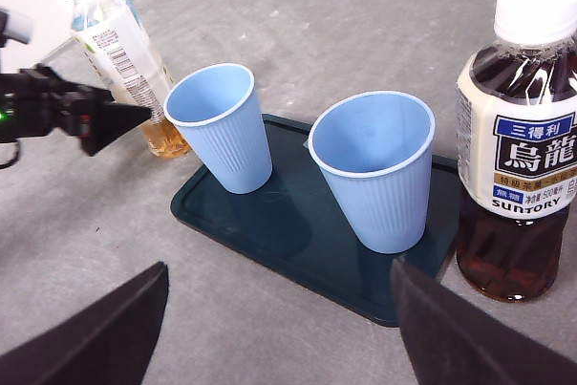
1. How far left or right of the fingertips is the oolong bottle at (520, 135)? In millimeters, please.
Measured sideways from the fingers, the position of the oolong bottle at (520, 135) is 103 millimeters right.
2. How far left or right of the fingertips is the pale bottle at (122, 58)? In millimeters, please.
Measured sideways from the fingers, the position of the pale bottle at (122, 58) is 139 millimeters left.
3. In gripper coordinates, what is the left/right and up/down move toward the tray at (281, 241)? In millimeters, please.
The sideways and vertical offset from the gripper's axis to the tray at (281, 241) is 2 millimeters right and 115 millimeters down.
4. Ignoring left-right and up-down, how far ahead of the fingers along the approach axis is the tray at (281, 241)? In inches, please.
The approach-axis offset between the TCP and the tray at (281, 241) is 8.4 inches.
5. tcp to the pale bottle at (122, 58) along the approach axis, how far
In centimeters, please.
To be level with the pale bottle at (122, 58), the gripper must still advance 29.1 centimeters.
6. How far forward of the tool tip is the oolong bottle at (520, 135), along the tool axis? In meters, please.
Moving straight along its axis, the tool tip reaches the level of the oolong bottle at (520, 135) after 0.075 meters.
